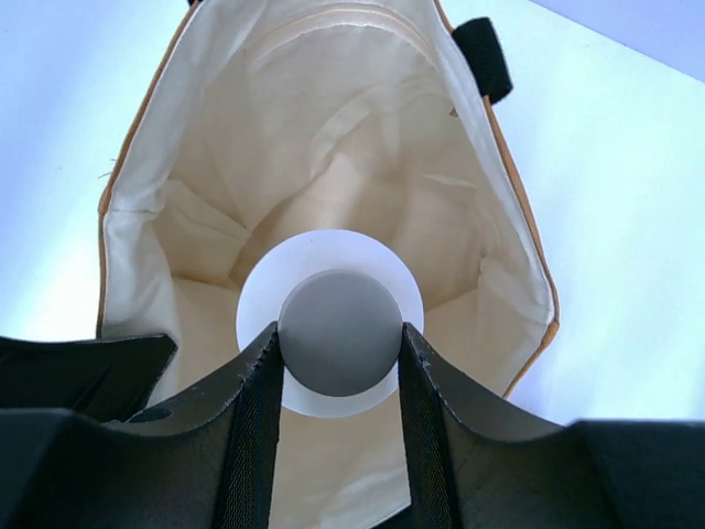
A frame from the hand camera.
| the surface at x=430, y=247 depth from viewpoint (cm) | 46 |
| farthest of the surface at x=13, y=33 and the surface at x=219, y=435 | surface at x=13, y=33 |
| the surface at x=331, y=168 camera depth (cm) | 45 |
| the surface at x=13, y=33–the surface at x=34, y=240 distance (cm) | 22 |
